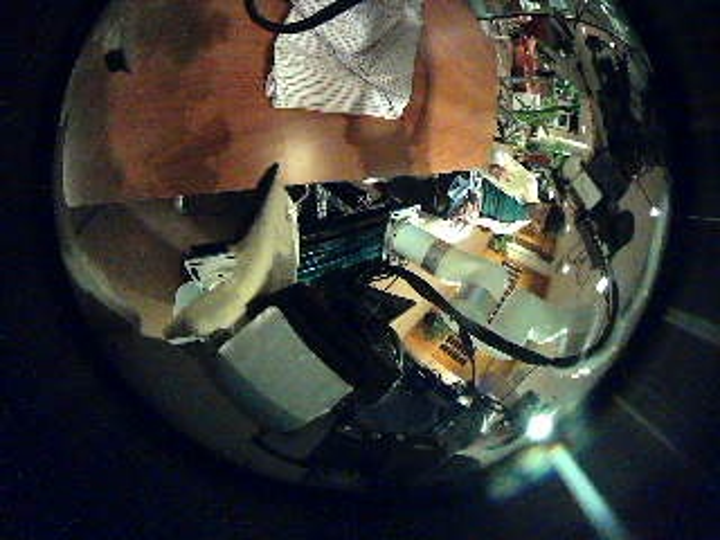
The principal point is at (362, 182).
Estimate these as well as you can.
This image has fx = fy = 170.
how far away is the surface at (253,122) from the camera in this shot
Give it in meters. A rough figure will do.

0.18 m

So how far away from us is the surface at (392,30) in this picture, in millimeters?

221 mm

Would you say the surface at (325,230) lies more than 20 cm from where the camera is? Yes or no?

yes

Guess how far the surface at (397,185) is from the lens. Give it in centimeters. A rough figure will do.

113 cm

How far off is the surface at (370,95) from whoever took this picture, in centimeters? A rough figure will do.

25 cm

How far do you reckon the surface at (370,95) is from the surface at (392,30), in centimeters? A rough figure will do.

13 cm

